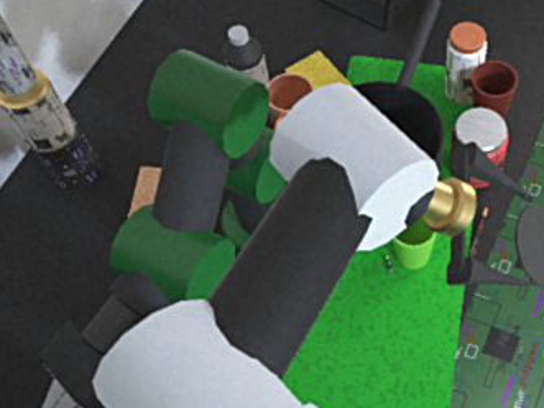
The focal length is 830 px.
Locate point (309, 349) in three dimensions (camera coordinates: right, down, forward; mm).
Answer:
(55, 213, 1215)

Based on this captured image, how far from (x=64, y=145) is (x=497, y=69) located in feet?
2.23

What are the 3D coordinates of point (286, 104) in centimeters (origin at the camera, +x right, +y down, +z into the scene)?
(2.8, -16.7, 142.6)

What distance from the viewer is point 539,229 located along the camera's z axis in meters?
0.94

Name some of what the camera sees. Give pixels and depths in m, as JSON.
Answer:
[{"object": "cup", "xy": [493, 83], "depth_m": 1.347}, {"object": "coaster", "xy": [541, 245], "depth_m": 0.934}, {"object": "bottle", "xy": [245, 55], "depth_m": 1.387}]

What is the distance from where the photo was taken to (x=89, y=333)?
100.1cm

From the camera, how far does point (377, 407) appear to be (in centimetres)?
115.3

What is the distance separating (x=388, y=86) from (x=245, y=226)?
0.32 metres

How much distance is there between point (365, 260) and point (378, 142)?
1.841 feet

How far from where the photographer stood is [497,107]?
1.30 metres

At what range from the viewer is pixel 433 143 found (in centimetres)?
133.9

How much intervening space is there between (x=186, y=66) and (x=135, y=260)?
0.762 feet

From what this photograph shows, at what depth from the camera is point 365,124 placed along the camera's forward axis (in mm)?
753

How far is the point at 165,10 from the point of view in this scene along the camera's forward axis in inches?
63.25

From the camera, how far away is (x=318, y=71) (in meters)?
1.44
